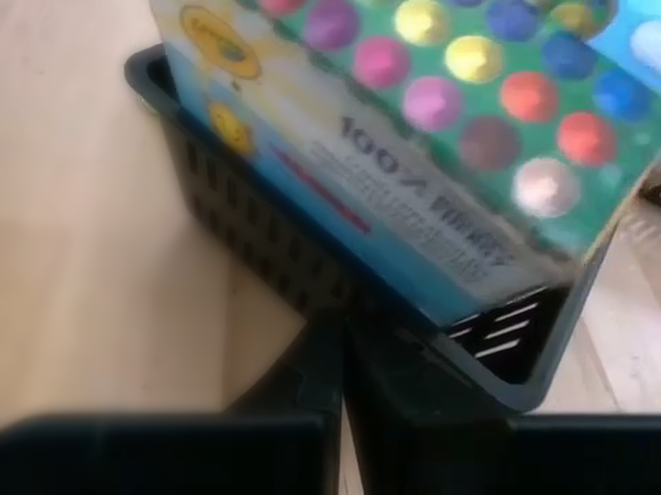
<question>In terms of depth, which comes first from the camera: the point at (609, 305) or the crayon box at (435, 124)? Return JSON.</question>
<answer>{"value": "crayon box at (435, 124)"}</answer>
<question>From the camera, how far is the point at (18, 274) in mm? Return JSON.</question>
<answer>{"value_mm": 118}</answer>
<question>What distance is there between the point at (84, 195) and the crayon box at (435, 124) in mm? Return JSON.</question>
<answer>{"value_mm": 119}</answer>
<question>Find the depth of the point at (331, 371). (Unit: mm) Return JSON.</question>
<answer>{"value_mm": 72}</answer>
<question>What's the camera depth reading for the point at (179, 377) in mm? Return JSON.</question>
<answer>{"value_mm": 118}</answer>
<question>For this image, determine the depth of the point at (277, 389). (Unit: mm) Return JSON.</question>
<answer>{"value_mm": 65}</answer>
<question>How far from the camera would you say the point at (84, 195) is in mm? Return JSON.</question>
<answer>{"value_mm": 138}</answer>
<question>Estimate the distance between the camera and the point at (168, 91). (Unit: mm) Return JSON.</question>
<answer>{"value_mm": 111}</answer>
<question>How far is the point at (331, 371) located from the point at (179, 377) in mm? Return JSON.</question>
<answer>{"value_mm": 64}</answer>
